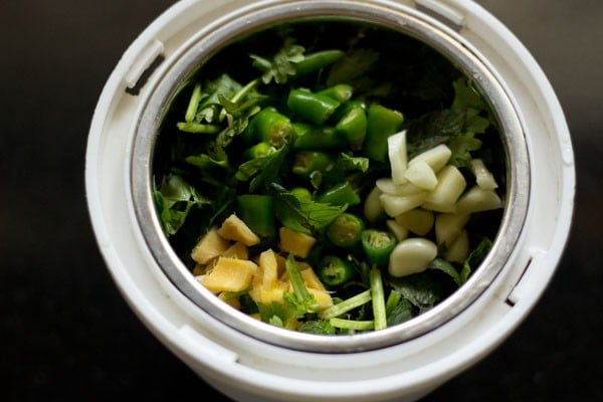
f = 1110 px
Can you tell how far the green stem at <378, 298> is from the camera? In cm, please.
28.0 cm

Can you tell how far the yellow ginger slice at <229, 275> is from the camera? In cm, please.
27.2 cm

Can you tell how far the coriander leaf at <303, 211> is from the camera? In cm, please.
28.1 cm

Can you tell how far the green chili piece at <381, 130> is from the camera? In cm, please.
29.2 cm

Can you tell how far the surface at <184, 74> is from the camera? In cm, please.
27.8 cm

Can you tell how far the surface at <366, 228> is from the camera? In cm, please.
29.3 cm

